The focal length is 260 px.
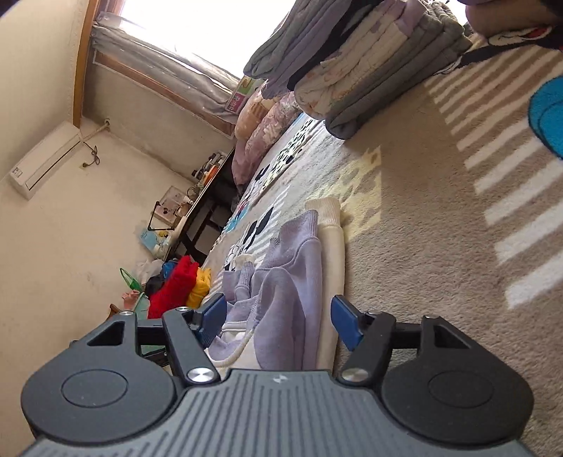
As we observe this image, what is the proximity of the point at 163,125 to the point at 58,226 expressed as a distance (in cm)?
124.5

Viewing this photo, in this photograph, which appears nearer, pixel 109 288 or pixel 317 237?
pixel 317 237

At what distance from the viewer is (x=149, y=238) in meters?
1.867

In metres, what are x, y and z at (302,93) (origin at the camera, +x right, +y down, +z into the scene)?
(0.034, -0.204, 0.331)

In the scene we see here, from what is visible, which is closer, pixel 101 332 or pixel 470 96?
pixel 101 332

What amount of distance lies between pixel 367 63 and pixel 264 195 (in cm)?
47.2

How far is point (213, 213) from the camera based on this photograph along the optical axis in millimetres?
2420

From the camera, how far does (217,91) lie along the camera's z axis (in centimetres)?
154.2

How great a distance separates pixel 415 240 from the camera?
0.481ft

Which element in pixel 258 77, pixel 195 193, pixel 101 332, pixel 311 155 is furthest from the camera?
pixel 195 193

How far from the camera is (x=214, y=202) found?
2464 mm

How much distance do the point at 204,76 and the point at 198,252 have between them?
119.9 cm

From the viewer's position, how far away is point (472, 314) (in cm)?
8.7

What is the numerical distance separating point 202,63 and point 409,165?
1.753 m

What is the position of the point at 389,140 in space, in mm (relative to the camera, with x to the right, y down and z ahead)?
(115, -101, 242)

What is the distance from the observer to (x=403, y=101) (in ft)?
0.829

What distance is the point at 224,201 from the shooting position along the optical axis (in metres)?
2.496

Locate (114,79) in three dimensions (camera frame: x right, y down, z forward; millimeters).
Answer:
(-1440, -1390, 1658)

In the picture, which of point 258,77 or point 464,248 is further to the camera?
point 258,77

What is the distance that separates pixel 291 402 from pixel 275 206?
451mm

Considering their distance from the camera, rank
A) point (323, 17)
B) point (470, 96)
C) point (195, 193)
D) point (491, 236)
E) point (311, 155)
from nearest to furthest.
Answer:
1. point (491, 236)
2. point (470, 96)
3. point (323, 17)
4. point (311, 155)
5. point (195, 193)

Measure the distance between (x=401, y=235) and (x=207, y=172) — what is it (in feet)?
6.018

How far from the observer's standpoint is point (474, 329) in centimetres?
8.2
